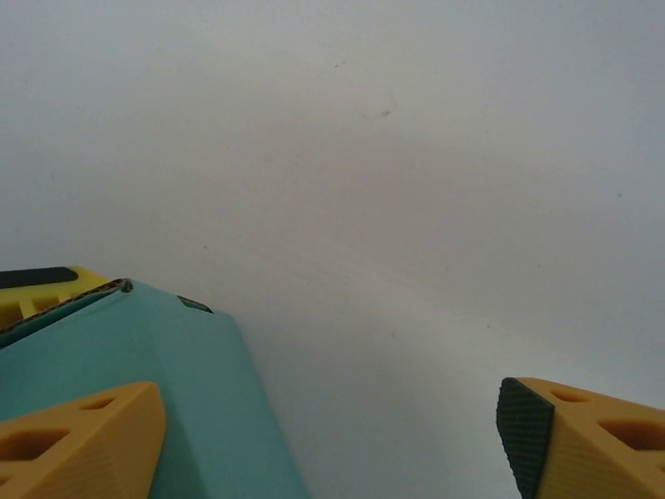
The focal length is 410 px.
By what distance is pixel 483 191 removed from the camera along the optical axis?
19.2 centimetres

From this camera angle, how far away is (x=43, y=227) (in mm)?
215

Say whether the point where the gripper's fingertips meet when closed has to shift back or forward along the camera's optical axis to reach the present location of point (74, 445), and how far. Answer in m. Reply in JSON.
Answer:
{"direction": "back", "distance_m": 0.027}

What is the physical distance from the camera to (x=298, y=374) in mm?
185

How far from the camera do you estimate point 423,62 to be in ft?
0.681

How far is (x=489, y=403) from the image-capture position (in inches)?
6.86

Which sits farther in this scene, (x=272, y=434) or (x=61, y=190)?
(x=61, y=190)

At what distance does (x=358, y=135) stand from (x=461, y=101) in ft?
0.177

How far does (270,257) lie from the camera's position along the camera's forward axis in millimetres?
198

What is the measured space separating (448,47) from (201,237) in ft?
0.523

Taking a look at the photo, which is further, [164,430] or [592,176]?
[592,176]

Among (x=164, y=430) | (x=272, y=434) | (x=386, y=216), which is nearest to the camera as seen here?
(x=164, y=430)

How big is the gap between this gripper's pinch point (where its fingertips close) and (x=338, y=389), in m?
0.093

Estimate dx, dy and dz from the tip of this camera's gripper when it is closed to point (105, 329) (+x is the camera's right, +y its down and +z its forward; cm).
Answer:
(-6.6, -1.3, 2.0)

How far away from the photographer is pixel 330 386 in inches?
7.21

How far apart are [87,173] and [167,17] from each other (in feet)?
0.330

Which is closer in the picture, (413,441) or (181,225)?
(413,441)

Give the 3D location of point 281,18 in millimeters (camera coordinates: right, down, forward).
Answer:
(-30, -127, 222)

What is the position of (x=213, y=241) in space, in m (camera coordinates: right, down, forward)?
(-0.060, -0.004, 0.202)

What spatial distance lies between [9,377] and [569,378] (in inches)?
7.87

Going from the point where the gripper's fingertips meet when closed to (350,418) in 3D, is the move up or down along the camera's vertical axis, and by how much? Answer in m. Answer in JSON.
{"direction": "down", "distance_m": 0.039}

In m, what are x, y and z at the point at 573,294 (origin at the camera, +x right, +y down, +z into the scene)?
(0.106, 0.020, 0.179)

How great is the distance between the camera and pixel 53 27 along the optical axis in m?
0.239

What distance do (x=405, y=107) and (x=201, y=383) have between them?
158 mm

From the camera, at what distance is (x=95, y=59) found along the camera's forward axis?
0.759 ft

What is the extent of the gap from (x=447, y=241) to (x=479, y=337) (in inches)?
1.78

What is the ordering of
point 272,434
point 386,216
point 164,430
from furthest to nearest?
point 386,216
point 272,434
point 164,430
